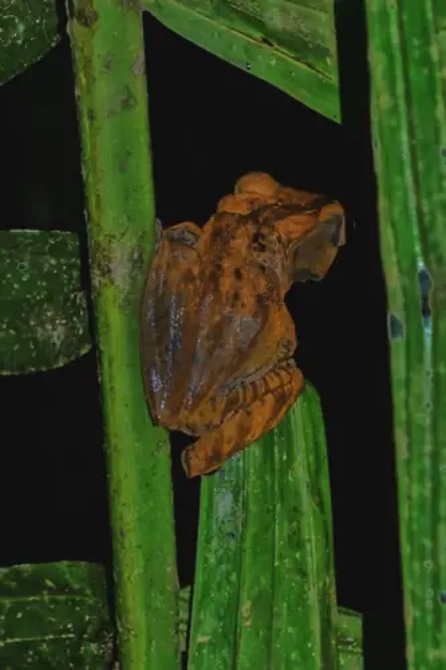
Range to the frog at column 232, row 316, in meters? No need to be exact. 0.28
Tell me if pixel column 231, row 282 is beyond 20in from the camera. no
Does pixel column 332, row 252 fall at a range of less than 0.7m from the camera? yes
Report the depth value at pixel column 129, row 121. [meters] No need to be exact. 0.29
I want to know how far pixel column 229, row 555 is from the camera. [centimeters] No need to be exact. 30
